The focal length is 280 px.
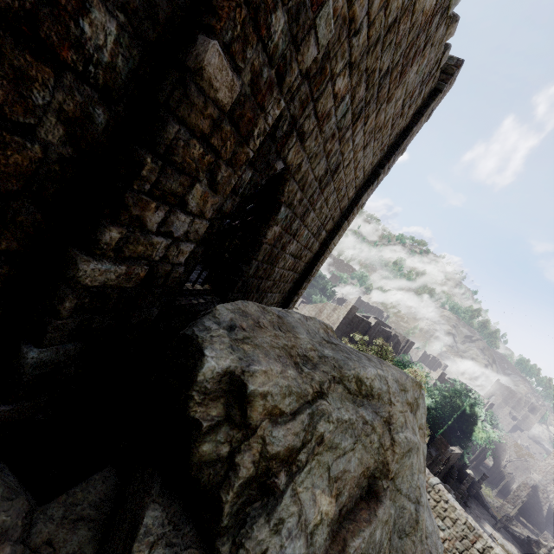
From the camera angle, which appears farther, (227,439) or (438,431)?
(438,431)

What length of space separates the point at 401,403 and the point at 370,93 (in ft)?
21.3

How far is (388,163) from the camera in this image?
10.7 m

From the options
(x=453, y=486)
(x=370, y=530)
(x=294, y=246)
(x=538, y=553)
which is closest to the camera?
(x=370, y=530)

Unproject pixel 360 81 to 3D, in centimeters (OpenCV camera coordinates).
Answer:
(161, -376, 534)

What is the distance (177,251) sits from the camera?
327 centimetres

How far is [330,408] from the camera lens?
3.63 metres

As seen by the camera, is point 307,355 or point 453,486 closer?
point 307,355

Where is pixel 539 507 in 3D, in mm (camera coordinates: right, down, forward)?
(43213, 37945, 45562)

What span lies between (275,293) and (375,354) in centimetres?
2407

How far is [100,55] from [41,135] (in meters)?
0.66

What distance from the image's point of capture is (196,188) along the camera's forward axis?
9.43ft

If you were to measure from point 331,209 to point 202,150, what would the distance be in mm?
7188

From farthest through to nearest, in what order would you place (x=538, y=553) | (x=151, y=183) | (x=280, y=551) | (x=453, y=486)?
(x=453, y=486) → (x=538, y=553) → (x=280, y=551) → (x=151, y=183)

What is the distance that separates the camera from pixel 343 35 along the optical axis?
3.96 meters

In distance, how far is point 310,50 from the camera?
3045mm

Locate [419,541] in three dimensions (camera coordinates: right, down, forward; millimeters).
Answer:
(2590, 4811, 5039)

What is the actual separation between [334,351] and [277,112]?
3.51 meters

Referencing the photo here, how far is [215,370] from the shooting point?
8.61 ft

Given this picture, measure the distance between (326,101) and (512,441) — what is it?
261 feet

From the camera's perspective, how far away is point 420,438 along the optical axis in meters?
6.25

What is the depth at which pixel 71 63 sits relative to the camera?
1748mm

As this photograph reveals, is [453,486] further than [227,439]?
Yes
